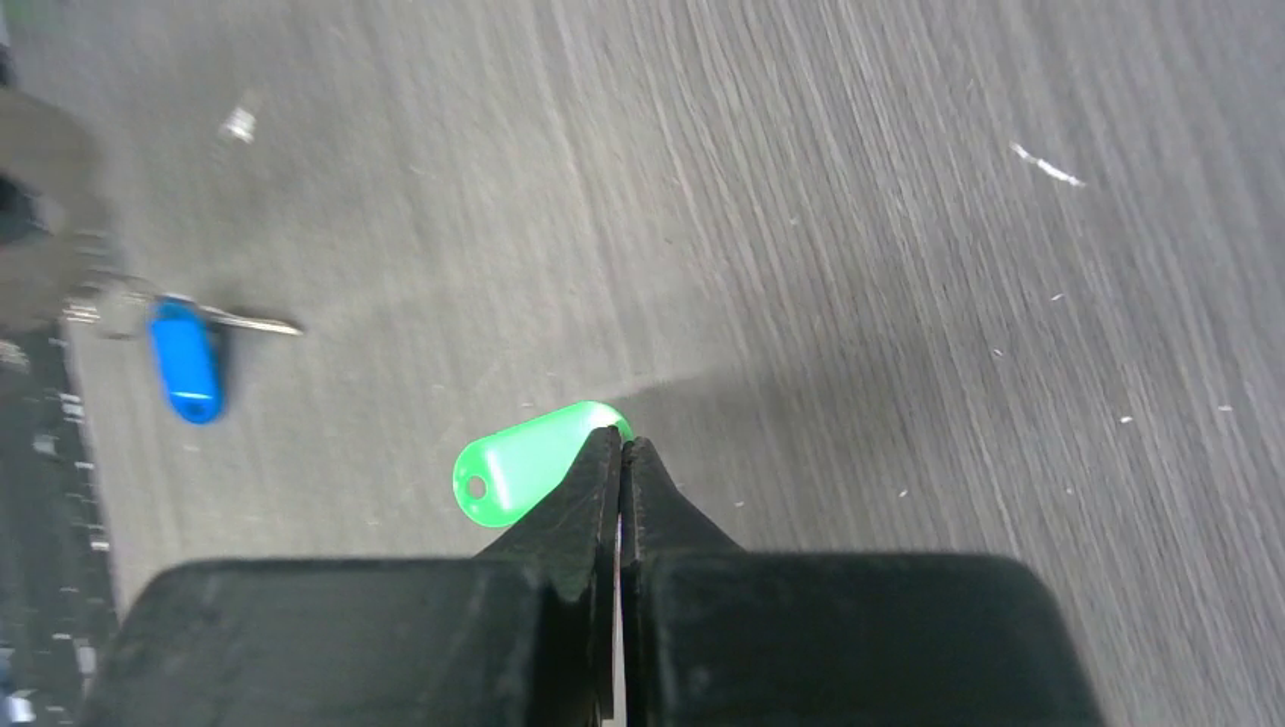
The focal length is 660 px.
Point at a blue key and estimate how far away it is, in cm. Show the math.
Location: (181, 332)
Opposite edges: (173, 299), (200, 424)
Size in pixels = √((200 - 173)² + (424 - 299)²) = 128 px
Physical size ≈ 4.8 cm
Distance = focal length · physical size / size in pixels = 660 · 4.8 / 128 = 24.8 cm
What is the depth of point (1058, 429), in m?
0.206
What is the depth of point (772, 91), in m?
0.222
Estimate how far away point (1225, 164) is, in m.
0.200
